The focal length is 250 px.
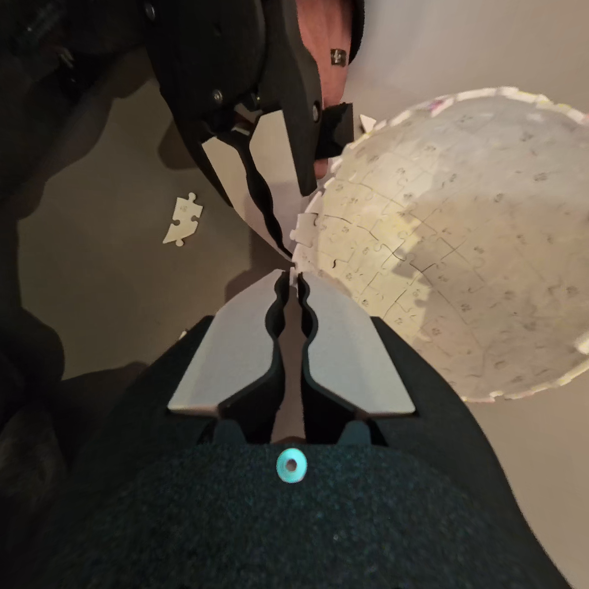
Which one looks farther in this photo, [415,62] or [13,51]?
[415,62]

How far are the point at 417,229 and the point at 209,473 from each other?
0.172m

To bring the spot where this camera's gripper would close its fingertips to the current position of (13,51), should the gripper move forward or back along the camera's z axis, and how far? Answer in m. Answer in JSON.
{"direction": "back", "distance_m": 0.072}

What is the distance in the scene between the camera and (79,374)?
0.663 ft

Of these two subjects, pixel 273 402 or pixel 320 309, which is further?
pixel 320 309

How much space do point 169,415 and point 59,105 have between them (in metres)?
0.304

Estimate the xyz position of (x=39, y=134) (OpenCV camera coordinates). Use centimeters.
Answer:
(-22.2, -13.9, 21.5)

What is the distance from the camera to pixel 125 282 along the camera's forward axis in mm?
206

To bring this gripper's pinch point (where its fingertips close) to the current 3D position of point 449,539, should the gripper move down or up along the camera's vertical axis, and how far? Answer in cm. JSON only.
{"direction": "down", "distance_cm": 5.0}

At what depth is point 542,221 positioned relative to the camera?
0.113 m

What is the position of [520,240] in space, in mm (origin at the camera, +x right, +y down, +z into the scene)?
(114, -27, 125)

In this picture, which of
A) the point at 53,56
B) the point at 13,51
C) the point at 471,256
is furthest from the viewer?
the point at 53,56

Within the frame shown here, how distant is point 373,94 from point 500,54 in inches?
4.03

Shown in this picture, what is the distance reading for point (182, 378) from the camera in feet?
0.231

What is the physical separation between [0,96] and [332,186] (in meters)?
0.256

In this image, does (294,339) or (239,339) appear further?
(294,339)

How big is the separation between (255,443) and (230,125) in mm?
215

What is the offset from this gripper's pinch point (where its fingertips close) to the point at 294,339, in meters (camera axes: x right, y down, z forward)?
(0.000, 0.045, 0.049)

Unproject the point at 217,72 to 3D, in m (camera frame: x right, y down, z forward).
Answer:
(-0.035, -0.101, 0.112)

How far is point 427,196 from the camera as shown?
0.143 metres

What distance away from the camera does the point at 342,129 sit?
12.1cm

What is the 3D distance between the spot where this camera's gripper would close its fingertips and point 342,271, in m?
0.052

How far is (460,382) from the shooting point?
0.418 ft

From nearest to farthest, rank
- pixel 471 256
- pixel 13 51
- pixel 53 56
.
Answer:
1. pixel 13 51
2. pixel 471 256
3. pixel 53 56

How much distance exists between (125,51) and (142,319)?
24.2 cm

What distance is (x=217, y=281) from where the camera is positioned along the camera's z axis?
200 millimetres

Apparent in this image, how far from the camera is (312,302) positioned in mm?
101
